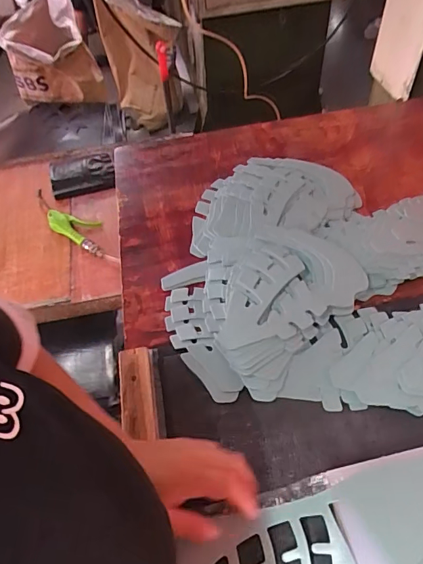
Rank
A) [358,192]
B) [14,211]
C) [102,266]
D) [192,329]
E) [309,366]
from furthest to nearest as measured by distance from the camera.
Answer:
[14,211] > [102,266] > [358,192] > [192,329] > [309,366]

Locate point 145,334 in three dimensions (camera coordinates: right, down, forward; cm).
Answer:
(-7.9, 6.2, 52.9)

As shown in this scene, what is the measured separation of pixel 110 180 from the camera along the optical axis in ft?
3.35

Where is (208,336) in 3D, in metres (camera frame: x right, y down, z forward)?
(-0.003, 0.063, 0.511)

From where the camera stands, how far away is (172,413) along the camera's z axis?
0.47 metres

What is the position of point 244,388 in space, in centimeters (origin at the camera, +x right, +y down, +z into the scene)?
(3.5, 11.1, 46.3)

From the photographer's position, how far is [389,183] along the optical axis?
2.151 ft

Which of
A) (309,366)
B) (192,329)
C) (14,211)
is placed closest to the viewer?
(309,366)

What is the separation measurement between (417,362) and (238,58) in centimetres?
168.8

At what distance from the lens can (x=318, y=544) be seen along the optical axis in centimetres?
36.7

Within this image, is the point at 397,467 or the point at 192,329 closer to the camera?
the point at 397,467

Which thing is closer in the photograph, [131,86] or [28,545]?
[28,545]

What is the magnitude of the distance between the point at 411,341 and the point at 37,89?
7.315ft

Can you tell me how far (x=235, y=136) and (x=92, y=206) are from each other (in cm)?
40.4

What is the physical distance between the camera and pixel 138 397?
1.523ft

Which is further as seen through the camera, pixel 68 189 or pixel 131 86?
pixel 131 86

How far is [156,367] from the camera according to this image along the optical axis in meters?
0.50

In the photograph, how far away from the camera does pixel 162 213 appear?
659 mm

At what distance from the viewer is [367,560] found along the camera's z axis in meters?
0.36

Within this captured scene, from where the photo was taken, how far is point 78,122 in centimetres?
204.2

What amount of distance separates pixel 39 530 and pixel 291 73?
6.538ft

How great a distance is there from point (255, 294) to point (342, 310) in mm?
101

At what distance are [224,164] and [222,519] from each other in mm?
515
